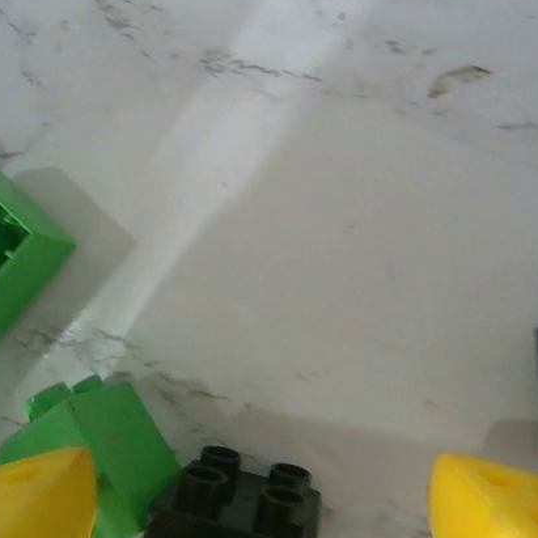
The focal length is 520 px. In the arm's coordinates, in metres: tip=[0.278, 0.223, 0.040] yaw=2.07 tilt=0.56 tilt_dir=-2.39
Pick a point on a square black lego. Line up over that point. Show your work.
Square black lego: at (228, 528)
Going straight down, the gripper lands at: (279, 450)
Error right in the picture ≈ -0.005 m
Error up in the picture ≈ -0.007 m
Picture right, in the arm's axes = (cos(yaw), sin(yaw)) = (cos(2.07), sin(2.07)) = (-0.479, 0.878)
Picture up, in the arm's axes = (-sin(yaw), cos(yaw)) = (-0.878, -0.479)
Move = error right × picture right + error up × picture up = -0.005 × (-0.479, 0.878) + (-0.007) × (-0.878, -0.479) = (0.009, -0.001) m
Target = tip + move = (0.278, 0.223) + (0.009, -0.001) = (0.287, 0.222) m
Distance to move = √(0.009² + (-0.001)²) = 0.009 m
Lined up before moving (within 0.02 m)? 0.009 < 0.02, so yes
